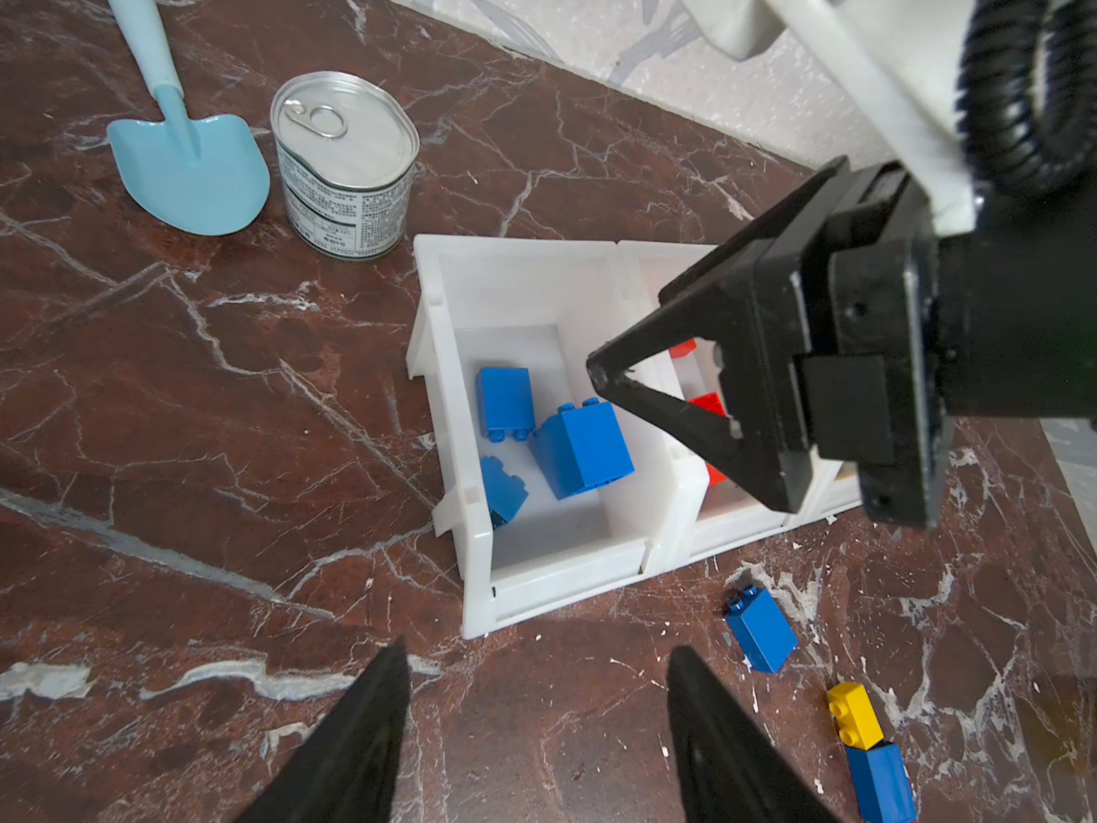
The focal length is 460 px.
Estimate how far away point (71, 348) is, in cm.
22.8
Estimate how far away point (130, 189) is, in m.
0.24
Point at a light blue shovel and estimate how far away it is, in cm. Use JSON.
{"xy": [194, 173], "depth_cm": 27.5}
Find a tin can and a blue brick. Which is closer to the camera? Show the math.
Tin can: pixel (345, 132), depth ≈ 26.0 cm
Blue brick: pixel (879, 776), depth ≈ 29.8 cm
Compare the depths: 26.0 < 29.8
Closer: tin can
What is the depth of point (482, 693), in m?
0.24
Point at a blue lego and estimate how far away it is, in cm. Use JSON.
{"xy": [578, 447], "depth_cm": 23.8}
